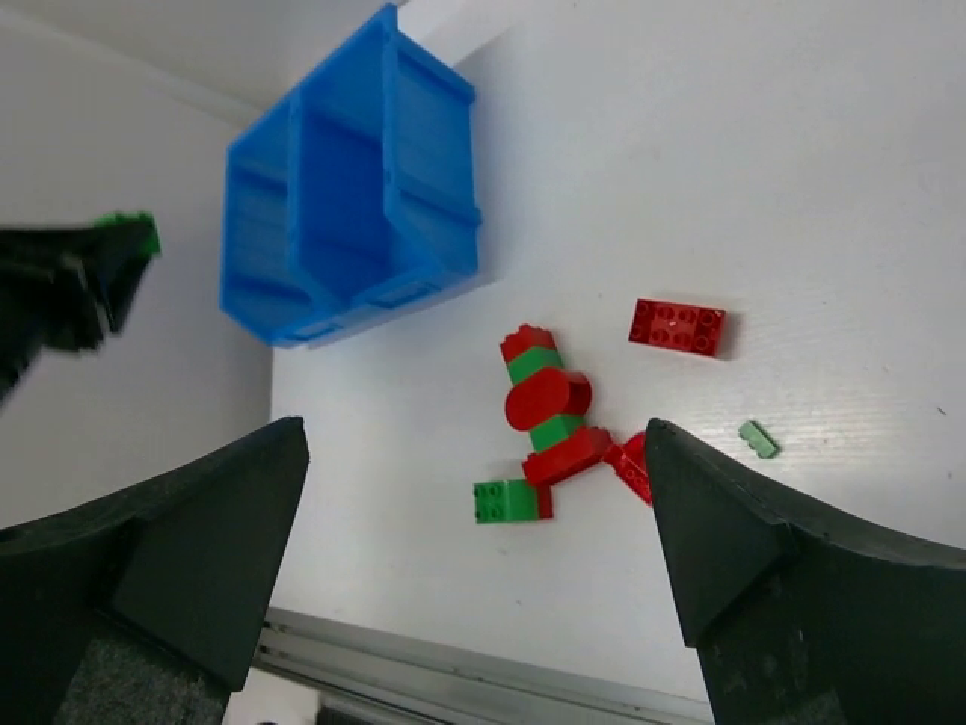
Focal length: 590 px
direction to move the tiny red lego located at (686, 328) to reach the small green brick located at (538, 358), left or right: left
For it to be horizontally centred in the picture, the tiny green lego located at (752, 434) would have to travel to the left.
